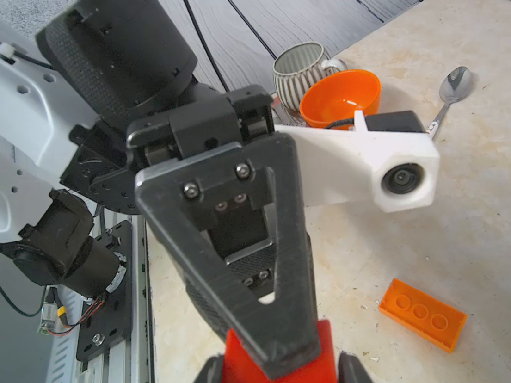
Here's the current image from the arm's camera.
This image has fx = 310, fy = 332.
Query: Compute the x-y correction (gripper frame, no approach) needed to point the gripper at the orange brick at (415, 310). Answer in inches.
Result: right by 4.3 inches, then down by 4.7 inches
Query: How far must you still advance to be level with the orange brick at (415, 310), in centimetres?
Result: 13.2 centimetres
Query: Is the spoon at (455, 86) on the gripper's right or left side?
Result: right
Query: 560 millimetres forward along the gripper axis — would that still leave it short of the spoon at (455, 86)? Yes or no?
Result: no
